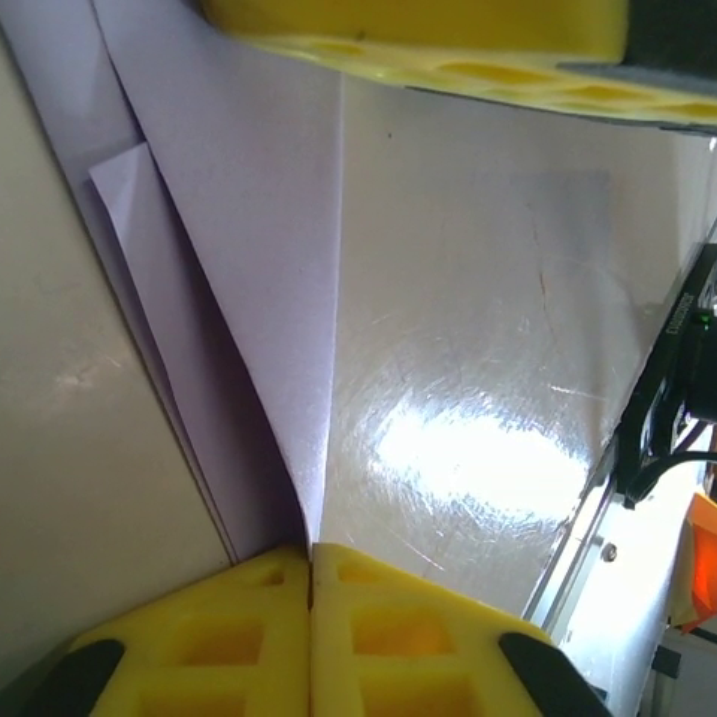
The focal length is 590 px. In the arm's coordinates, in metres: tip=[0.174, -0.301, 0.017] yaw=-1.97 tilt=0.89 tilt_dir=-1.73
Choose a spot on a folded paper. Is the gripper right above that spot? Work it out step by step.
Folded paper: pixel (256, 300)
Going straight down, the gripper lands at: (286, 564)
Gap right in the image: about -0.006 m
Gap up in the image: about 0.045 m
Image right, in the arm's axes = (cos(yaw), sin(yaw)) = (cos(-1.97), sin(-1.97)) = (-0.389, -0.921)
Image up, in the arm's axes = (-sin(yaw), cos(yaw)) = (0.921, -0.389)
Move = gap right * image right + gap up * image up = -0.006 * (-0.389, -0.921) + 0.045 * (0.921, -0.389) = (0.044, -0.012) m
Target = tip + move = (0.174, -0.301) + (0.044, -0.012) = (0.218, -0.313) m
Distance to move = sqrt(0.044^2 + (-0.012)^2) = 0.046 m
Lined up (within 0.02 m)? 0.046 >= 0.02, so no
